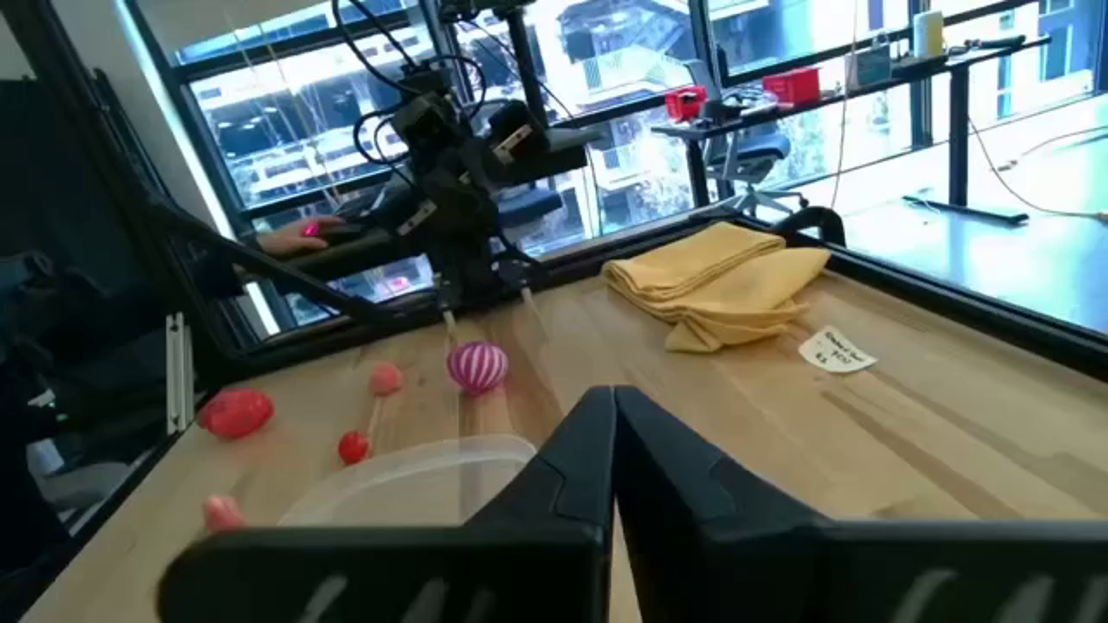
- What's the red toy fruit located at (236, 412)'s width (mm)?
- roughly 48 mm
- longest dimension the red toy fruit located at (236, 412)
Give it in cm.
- roughly 6.8 cm
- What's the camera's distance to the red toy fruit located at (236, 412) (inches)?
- roughly 21.9 in
